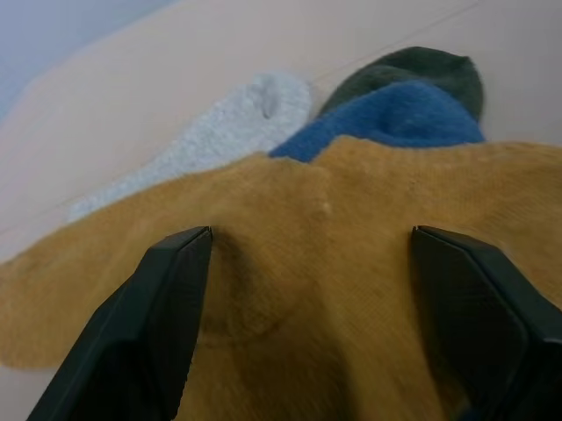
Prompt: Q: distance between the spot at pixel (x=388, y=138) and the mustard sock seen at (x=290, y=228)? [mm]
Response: 62 millimeters.

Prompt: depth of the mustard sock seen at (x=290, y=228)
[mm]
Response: 102 millimeters.

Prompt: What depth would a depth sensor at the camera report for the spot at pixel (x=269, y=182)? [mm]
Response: 113 millimeters.

